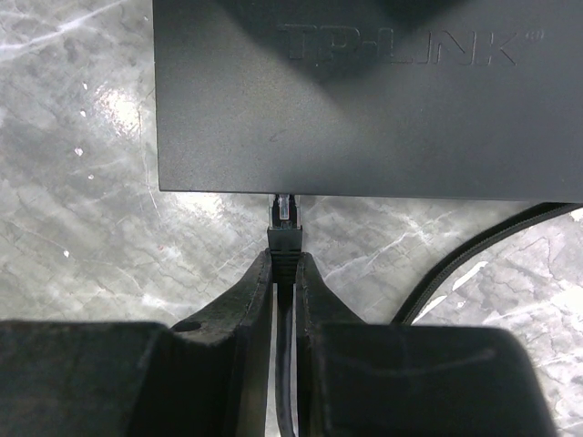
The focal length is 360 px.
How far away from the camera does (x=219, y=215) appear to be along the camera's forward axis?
15.0 cm

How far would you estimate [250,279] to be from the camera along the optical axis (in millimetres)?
109

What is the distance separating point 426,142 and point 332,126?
3.2cm

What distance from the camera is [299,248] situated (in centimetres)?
13.7

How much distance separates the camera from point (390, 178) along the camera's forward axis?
0.120 metres

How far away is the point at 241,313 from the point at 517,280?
13.0 centimetres

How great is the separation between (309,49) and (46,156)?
0.380ft

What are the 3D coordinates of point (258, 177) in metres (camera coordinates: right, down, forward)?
(-0.013, -0.013, 0.120)

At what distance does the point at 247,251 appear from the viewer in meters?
0.153

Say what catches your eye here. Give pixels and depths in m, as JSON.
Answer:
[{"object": "black plug", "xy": [283, 238], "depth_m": 0.135}, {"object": "switch", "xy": [364, 100], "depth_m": 0.116}]

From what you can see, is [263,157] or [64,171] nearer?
[263,157]

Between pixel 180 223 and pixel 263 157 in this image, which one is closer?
pixel 263 157

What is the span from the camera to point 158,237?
0.152 m

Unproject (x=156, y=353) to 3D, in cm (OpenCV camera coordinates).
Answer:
(-1.3, 1.3, 3.3)

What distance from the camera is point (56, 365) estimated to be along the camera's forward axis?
1.27 inches

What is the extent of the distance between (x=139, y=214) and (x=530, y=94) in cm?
15.2

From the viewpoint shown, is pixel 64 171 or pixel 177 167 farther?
pixel 64 171

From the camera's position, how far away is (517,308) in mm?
157
